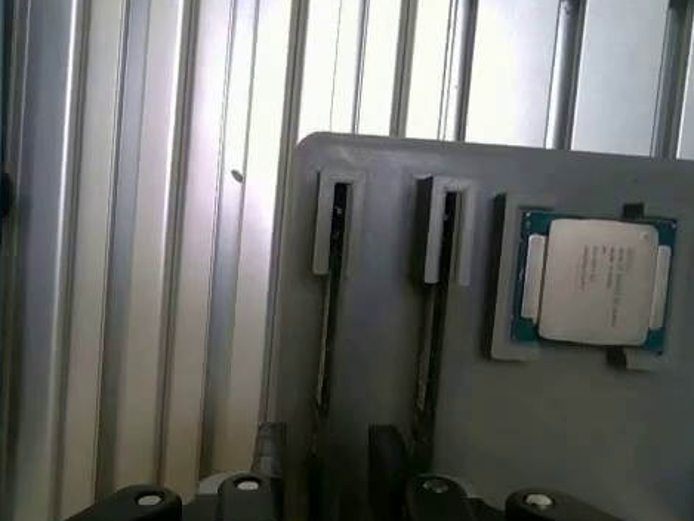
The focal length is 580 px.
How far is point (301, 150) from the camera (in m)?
0.213
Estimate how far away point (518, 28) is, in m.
0.214
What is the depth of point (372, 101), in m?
0.217
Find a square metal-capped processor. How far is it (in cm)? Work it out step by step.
Position in the image: (600, 259)
Edges: (592, 344), (605, 220)
Span in the image = sqrt((605 - 592)**2 + (344 - 220)**2) = 125 px
Physical span ~ 4.3 cm
Depth = focal length * physical span / span in the image = 580 * 4.3 / 125 = 20.0 cm
